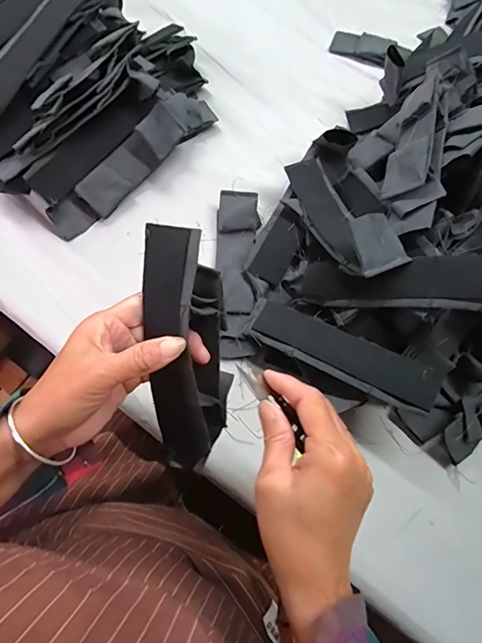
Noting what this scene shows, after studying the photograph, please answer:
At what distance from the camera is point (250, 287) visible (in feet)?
1.526

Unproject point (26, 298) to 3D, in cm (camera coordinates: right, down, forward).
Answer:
(-24.8, -2.6, 47.9)

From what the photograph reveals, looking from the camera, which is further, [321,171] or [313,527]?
[321,171]

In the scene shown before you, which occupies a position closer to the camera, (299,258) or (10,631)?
(10,631)

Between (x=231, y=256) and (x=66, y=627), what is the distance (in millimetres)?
365

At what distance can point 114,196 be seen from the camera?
1.599ft

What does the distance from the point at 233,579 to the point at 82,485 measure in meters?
0.182

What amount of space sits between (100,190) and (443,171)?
36.7 cm

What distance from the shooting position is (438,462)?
1.378 ft

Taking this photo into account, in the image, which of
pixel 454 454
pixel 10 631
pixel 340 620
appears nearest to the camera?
pixel 10 631

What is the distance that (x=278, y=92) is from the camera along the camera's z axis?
1.886 feet

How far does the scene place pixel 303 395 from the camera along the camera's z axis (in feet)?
0.899

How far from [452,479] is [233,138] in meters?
0.475

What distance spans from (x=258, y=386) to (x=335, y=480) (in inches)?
3.35

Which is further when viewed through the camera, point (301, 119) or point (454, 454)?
point (301, 119)

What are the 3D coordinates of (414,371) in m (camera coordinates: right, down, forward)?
(0.158, 0.045, 0.378)

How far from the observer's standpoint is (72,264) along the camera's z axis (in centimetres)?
49.3

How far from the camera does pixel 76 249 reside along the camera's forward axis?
0.494 m

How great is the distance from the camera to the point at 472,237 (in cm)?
37.4

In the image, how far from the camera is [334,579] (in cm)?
23.9

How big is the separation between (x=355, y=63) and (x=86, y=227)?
0.436 meters

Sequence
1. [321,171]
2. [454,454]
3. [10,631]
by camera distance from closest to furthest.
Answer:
[10,631] → [454,454] → [321,171]

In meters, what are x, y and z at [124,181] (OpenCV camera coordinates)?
(-0.137, -0.165, 0.489)
